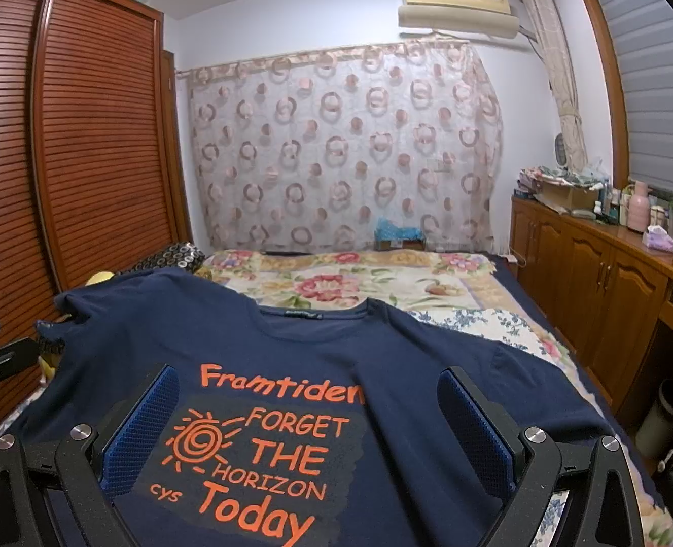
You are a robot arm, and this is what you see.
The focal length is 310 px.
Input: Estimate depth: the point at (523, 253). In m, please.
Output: 1.925 m
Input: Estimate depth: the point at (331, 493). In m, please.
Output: 0.199 m
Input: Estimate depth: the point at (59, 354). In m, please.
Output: 0.279 m
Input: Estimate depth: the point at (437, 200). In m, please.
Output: 2.067 m
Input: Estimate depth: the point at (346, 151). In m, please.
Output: 2.044 m
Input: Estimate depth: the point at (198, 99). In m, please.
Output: 1.954 m
